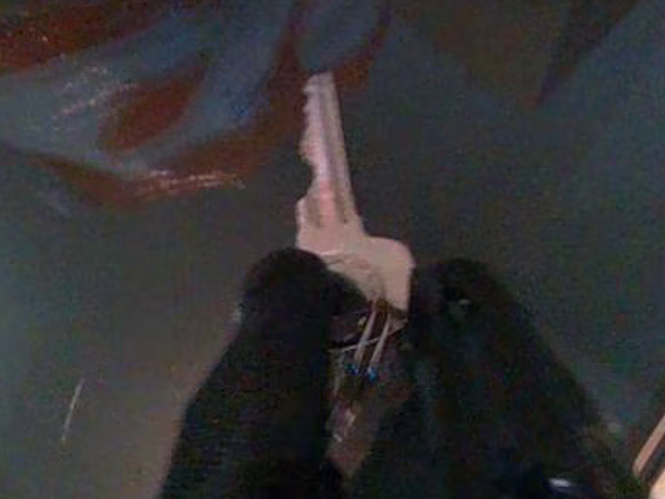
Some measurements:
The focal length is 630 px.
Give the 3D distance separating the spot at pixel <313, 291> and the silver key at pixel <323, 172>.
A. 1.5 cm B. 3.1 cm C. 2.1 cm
B.
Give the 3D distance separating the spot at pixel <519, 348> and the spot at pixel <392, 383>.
2.6 cm
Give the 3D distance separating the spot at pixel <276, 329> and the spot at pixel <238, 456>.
1.8 cm
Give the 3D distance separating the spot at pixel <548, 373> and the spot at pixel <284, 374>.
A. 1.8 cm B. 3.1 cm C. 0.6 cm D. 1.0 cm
B.
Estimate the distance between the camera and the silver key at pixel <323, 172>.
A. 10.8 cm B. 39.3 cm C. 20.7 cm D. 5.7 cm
A.
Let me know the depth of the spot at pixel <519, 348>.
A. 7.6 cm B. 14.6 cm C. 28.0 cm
A.
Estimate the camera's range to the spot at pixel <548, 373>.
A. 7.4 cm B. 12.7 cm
A.
